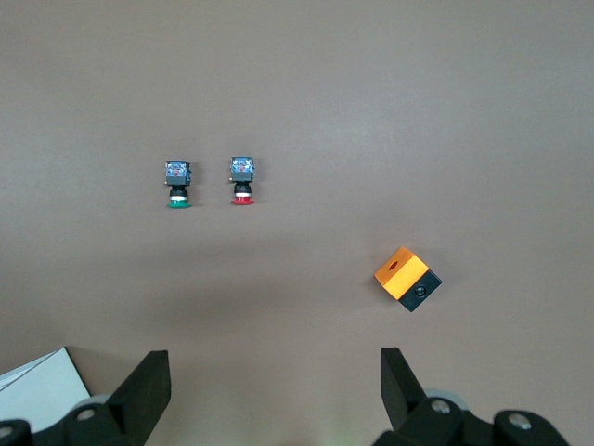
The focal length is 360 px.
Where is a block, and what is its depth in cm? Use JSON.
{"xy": [409, 281], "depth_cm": 57.0}
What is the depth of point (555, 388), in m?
0.679
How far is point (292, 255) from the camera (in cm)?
64.8
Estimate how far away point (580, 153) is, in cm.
61.6
